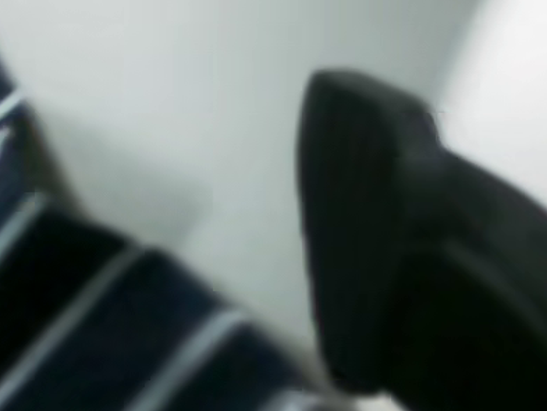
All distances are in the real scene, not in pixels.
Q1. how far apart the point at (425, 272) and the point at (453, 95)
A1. about 9.5 centimeters

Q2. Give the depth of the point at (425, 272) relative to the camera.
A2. about 8.1 centimeters

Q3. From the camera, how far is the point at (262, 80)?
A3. about 17.6 centimeters

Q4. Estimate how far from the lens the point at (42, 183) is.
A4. about 18.1 centimeters

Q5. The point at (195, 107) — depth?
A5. about 17.8 centimeters

